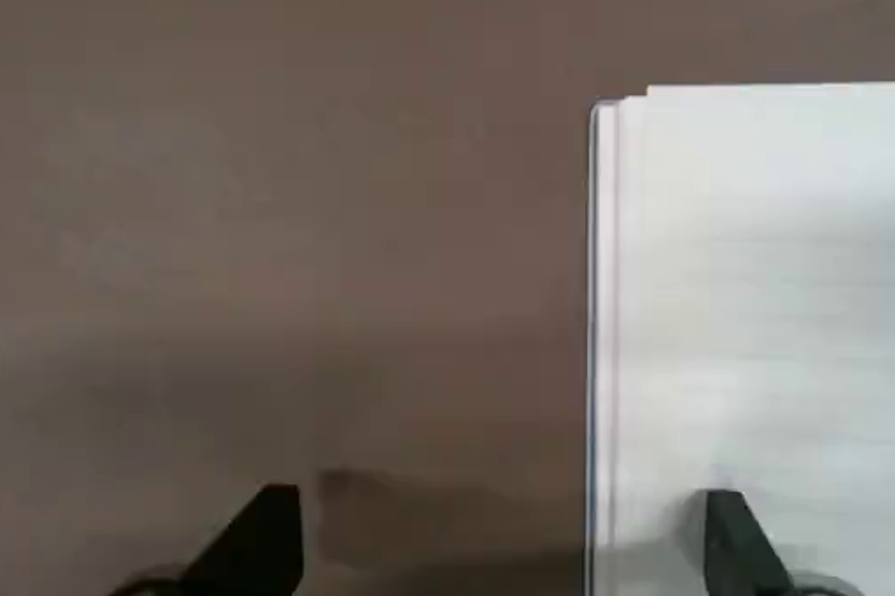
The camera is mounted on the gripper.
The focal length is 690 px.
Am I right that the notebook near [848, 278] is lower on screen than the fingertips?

no

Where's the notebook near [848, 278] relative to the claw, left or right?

right

